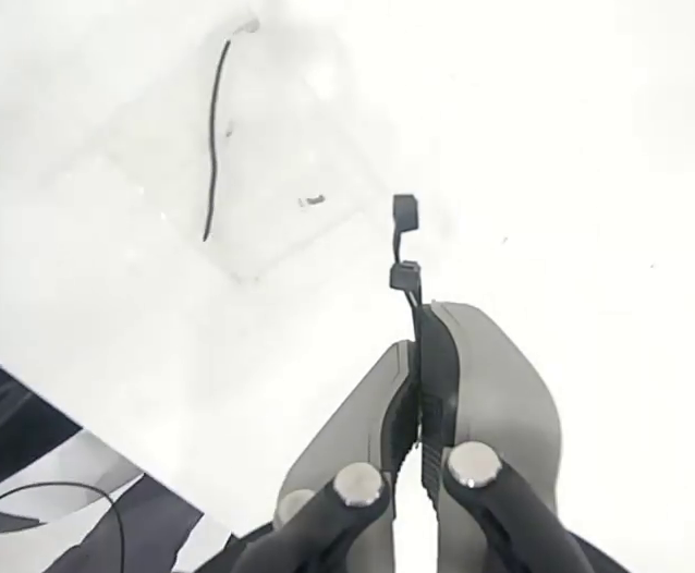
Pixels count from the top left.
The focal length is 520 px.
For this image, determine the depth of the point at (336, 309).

Maybe 0.268 m.

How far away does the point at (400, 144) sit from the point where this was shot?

Estimated at 0.223 m.

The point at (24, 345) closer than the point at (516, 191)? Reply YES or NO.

NO

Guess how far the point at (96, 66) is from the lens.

About 0.216 m from the camera.

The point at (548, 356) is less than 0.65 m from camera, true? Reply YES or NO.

YES

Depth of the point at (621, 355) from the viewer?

Its depth is about 0.271 m.

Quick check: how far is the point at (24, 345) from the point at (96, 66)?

They're about 0.160 m apart.

